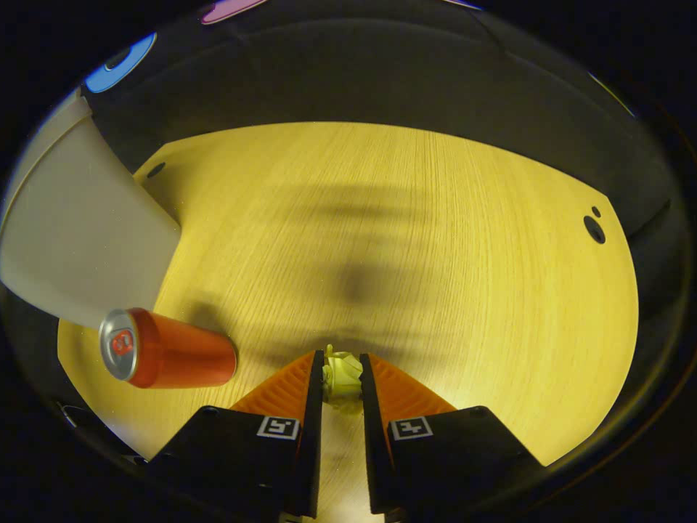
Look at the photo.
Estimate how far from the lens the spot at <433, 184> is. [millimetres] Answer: 241 mm, roughly.
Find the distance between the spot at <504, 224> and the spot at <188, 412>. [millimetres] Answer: approx 392 mm
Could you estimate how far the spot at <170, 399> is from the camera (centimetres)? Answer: Maybe 13.9 cm.
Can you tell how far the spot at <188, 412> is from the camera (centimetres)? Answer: 13.5 cm from the camera.
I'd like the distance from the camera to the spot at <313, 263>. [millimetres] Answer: The spot at <313, 263> sits about 202 mm away.
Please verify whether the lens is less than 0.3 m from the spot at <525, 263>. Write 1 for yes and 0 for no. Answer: 1
